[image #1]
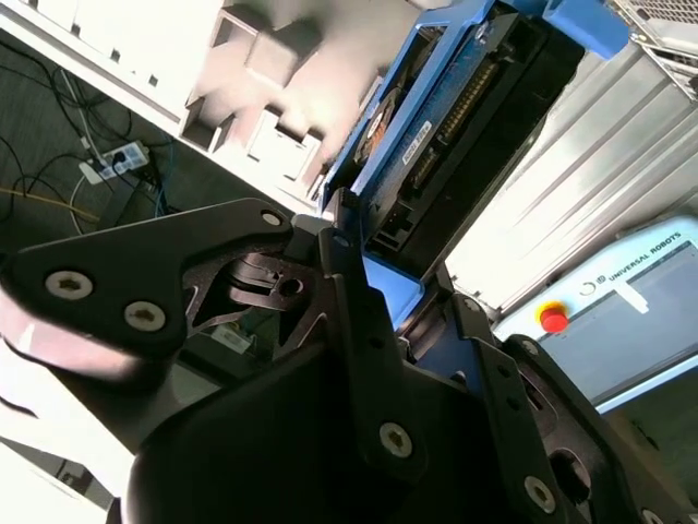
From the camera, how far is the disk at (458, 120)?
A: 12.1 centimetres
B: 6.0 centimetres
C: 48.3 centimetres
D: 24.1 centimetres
A
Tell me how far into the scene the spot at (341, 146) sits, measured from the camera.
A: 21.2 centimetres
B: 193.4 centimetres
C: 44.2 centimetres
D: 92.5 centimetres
C
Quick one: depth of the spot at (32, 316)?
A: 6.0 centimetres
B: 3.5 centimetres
A
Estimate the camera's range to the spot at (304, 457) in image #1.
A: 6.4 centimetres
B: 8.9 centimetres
A
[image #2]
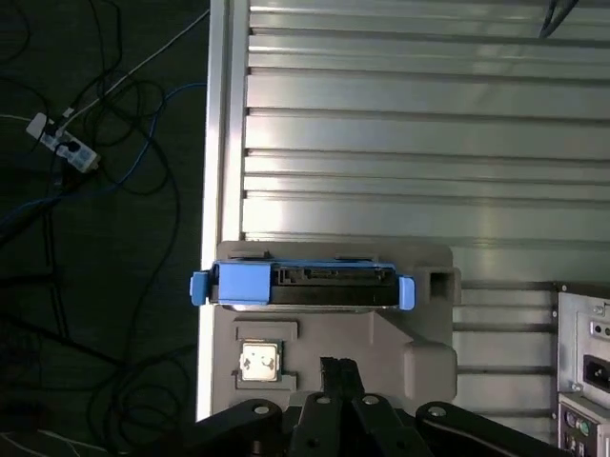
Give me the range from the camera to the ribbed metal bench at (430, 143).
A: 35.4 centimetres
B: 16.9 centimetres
A
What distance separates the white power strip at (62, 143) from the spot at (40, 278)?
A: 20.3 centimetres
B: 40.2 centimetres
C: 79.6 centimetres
B
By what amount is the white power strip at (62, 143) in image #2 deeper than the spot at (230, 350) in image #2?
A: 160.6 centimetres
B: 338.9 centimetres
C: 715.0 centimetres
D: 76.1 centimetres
D
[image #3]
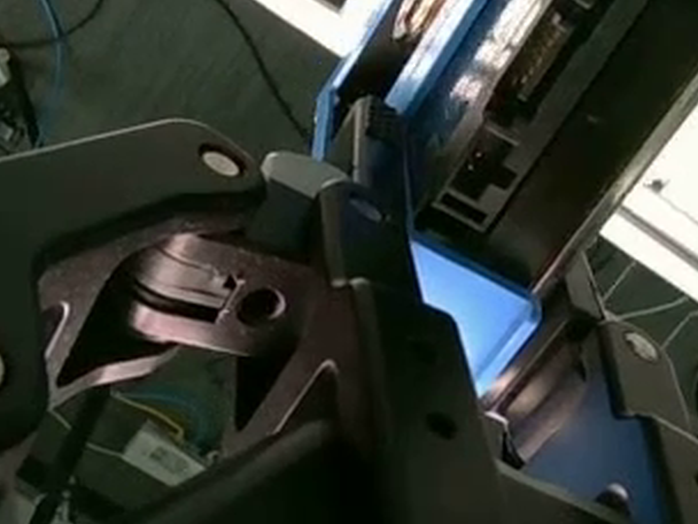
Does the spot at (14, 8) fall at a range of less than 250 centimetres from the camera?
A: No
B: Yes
B
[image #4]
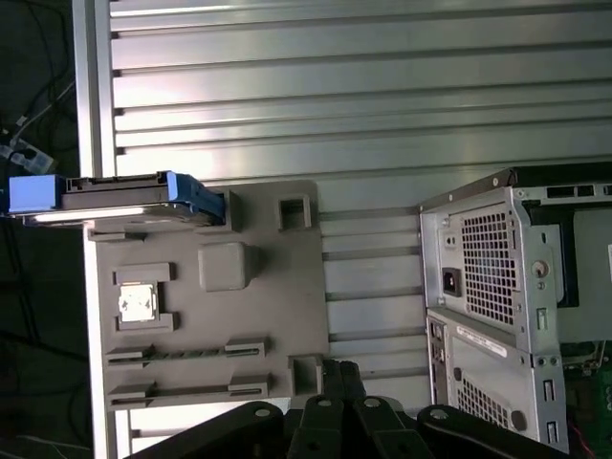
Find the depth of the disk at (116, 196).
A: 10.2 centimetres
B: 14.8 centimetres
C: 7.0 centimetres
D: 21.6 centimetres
D
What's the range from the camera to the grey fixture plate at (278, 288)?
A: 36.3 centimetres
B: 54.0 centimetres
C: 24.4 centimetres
A
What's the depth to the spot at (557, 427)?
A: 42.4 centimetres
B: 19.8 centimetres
B
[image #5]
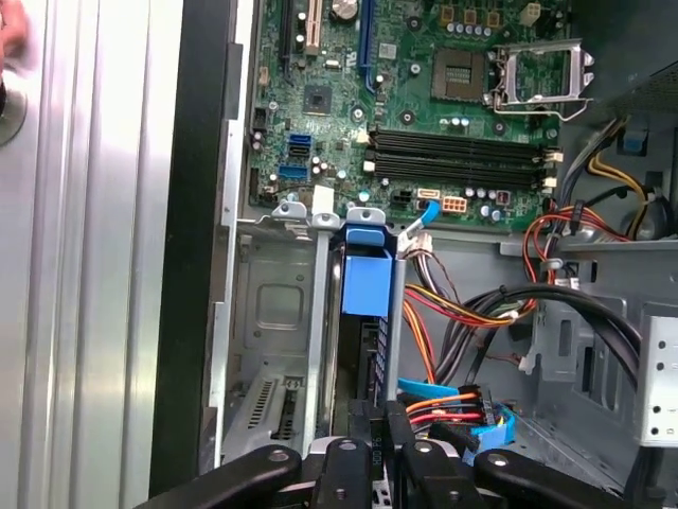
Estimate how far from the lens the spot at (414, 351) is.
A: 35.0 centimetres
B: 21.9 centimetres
A
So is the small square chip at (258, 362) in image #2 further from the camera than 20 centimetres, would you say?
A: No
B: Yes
B
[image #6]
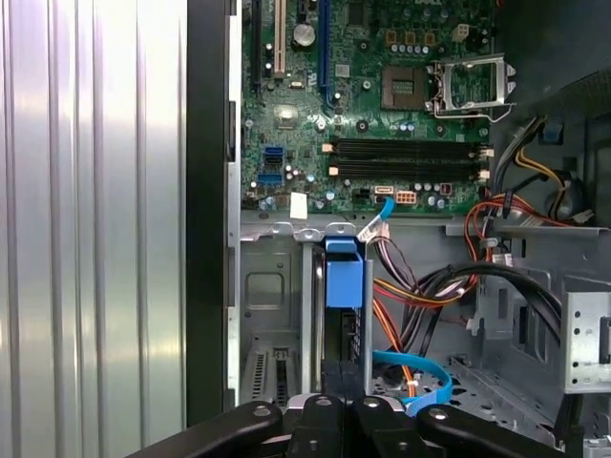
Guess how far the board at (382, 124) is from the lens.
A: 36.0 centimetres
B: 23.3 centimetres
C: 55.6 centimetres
A
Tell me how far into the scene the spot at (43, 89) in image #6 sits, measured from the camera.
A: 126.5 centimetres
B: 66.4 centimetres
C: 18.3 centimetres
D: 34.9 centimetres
D
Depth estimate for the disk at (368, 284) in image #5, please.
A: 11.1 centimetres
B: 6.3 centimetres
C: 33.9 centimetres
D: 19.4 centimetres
D
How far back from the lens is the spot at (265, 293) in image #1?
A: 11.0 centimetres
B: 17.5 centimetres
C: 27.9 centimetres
A
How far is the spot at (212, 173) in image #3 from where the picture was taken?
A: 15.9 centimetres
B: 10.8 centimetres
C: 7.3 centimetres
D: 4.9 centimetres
B
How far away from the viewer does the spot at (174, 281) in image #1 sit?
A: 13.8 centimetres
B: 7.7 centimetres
B
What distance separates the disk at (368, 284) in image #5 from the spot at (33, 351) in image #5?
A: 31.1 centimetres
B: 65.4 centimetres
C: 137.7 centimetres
A
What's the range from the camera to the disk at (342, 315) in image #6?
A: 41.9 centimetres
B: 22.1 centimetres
B
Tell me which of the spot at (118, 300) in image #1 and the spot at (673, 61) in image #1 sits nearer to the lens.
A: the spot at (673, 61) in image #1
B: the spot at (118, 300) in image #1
B
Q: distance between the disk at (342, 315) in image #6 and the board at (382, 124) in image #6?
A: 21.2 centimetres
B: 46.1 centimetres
A
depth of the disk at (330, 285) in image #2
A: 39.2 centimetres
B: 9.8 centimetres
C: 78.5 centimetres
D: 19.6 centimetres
D
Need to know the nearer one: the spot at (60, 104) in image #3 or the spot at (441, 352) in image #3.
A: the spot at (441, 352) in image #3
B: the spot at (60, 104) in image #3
A
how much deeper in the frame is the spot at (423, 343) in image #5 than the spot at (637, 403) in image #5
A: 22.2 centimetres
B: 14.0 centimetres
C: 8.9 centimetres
C
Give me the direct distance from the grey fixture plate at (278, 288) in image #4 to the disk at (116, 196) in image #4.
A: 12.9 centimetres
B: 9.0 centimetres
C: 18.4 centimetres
C
